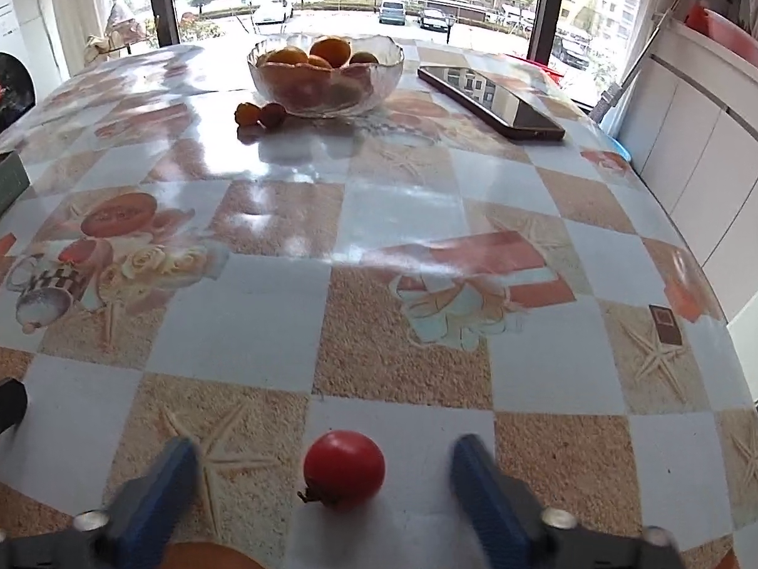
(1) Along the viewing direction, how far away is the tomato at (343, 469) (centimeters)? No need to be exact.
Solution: 10
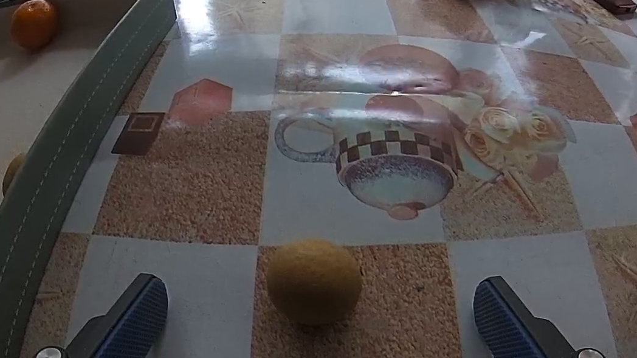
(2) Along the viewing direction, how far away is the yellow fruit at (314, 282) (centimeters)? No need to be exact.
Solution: 10
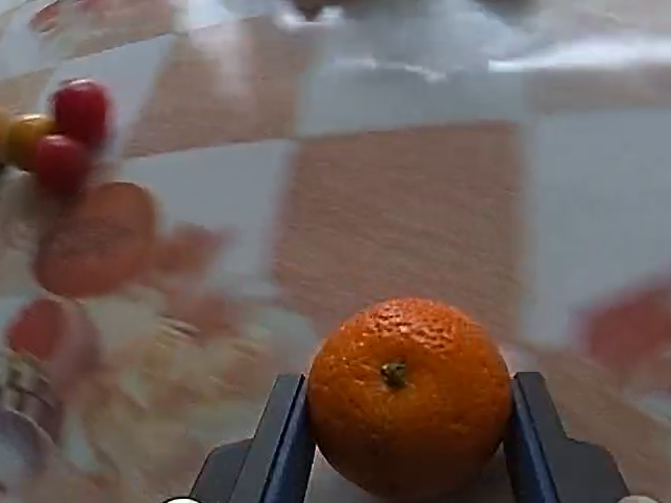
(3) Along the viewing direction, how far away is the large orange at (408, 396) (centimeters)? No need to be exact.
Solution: 10
